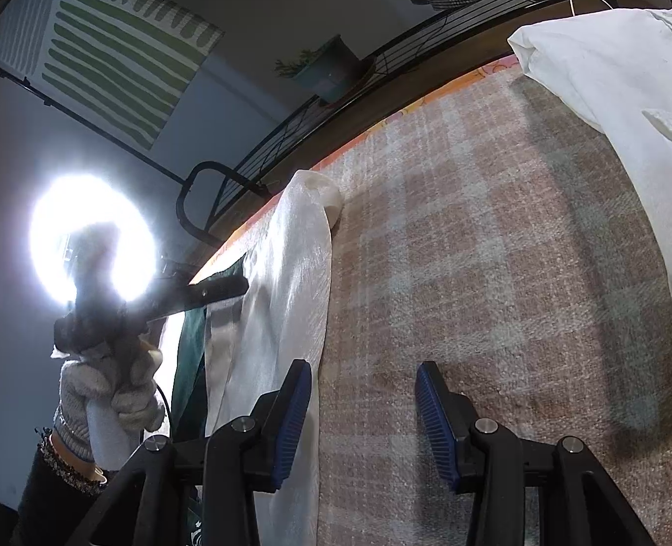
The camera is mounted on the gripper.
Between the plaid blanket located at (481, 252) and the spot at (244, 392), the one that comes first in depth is the plaid blanket located at (481, 252).
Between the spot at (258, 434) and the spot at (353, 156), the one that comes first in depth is the spot at (258, 434).
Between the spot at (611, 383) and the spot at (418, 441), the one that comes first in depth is the spot at (611, 383).
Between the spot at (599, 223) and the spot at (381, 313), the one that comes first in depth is the spot at (599, 223).
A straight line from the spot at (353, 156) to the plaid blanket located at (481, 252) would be 157 mm long.
